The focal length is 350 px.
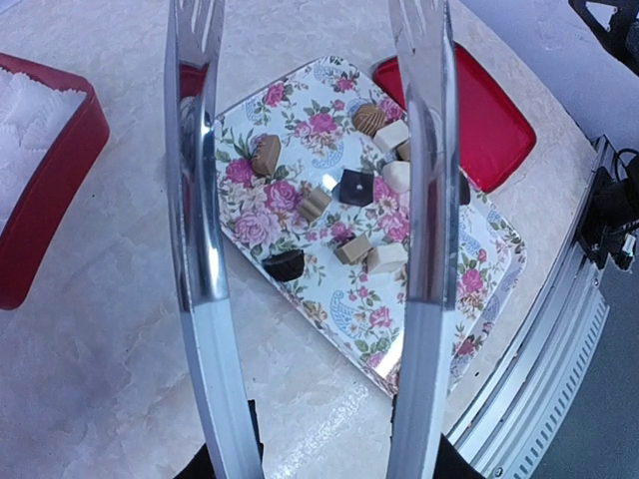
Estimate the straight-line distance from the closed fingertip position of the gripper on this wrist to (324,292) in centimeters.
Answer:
17.4

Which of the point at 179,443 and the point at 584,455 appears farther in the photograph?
the point at 584,455

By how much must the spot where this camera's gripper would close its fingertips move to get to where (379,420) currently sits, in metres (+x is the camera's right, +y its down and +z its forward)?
(0.046, 0.092, 0.157)

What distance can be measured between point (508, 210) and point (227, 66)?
1.100ft

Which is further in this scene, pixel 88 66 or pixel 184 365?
pixel 88 66

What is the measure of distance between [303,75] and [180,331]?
254 millimetres

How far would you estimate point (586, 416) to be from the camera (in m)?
0.304

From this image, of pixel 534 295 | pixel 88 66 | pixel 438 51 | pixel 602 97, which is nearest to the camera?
pixel 438 51

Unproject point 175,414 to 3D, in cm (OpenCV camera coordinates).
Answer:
(-10.3, 12.3, 21.4)

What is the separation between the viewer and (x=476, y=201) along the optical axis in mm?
333

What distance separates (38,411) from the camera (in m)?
0.181

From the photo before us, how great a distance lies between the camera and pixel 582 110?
50.9cm

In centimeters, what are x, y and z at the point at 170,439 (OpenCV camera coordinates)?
(-10.7, 14.2, 20.7)

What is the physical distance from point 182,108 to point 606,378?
0.525 meters

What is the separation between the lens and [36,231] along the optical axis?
0.645ft

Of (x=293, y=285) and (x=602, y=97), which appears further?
(x=602, y=97)

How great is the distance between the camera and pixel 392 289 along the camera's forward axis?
283 millimetres

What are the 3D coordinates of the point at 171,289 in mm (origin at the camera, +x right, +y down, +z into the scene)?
(-109, 36, 240)

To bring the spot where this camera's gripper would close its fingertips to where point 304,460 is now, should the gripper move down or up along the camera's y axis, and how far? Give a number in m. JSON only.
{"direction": "down", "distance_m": 0.113}

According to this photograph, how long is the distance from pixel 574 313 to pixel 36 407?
54.0cm

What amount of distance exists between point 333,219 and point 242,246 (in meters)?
0.081

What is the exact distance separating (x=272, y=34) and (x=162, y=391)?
35.9 cm

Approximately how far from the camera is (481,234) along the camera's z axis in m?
0.330

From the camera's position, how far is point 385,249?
0.265m

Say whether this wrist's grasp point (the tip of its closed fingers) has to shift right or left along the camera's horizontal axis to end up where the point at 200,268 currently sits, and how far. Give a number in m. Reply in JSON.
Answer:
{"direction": "left", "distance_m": 0.022}

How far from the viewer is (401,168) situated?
30.1cm

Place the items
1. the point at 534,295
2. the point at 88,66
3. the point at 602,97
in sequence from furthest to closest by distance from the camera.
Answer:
1. the point at 602,97
2. the point at 534,295
3. the point at 88,66
